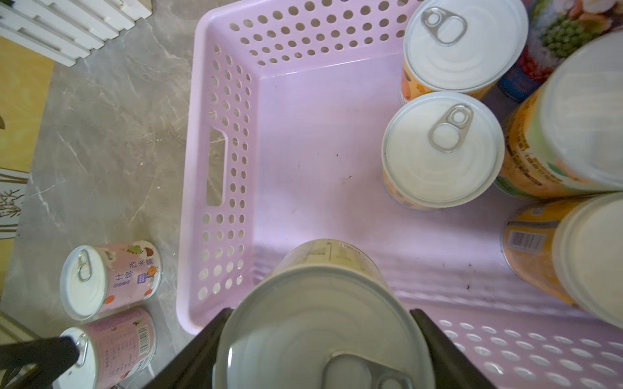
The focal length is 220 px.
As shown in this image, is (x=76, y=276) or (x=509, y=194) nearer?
(x=509, y=194)

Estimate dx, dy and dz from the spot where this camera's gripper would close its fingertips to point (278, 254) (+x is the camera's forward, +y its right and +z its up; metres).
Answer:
(0.149, -0.044, -0.011)

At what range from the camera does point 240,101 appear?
0.239 m

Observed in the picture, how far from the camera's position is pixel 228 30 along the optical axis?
0.203m

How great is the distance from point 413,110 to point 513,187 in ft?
0.334

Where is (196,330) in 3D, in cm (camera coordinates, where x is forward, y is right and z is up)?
(16.9, -9.4, -9.8)

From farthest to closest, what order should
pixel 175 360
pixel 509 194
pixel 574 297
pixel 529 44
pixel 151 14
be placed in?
pixel 151 14 > pixel 509 194 > pixel 529 44 > pixel 574 297 > pixel 175 360

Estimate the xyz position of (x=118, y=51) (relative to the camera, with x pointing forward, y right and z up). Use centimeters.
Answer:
(36.1, -32.8, 22.2)

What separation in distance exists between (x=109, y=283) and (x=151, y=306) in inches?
2.89

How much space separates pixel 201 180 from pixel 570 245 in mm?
255

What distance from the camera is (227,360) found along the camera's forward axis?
75 mm

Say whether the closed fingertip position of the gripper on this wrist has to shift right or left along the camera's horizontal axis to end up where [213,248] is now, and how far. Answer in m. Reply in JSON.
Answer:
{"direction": "left", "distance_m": 0.095}

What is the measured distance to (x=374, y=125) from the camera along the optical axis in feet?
0.749

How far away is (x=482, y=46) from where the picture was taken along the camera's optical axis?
0.151 m

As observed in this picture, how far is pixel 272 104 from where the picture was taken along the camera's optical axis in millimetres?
265

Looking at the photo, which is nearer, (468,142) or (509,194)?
(468,142)

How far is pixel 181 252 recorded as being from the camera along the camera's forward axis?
0.608 ft

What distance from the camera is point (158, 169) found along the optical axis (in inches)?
12.25

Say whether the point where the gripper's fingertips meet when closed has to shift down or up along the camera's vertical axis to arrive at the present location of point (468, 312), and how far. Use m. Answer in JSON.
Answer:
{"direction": "down", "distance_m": 0.044}

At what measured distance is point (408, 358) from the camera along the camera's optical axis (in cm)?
7.2

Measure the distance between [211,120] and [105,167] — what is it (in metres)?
0.274

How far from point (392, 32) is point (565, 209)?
0.597 ft

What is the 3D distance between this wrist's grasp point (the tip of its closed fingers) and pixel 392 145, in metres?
0.122

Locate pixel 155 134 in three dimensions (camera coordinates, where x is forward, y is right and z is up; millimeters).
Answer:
(319, -236, 83)

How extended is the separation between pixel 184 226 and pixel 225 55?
15.9 cm

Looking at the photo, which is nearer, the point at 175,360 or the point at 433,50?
the point at 175,360

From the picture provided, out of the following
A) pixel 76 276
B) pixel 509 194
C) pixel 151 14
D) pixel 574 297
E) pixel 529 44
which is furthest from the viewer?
pixel 151 14
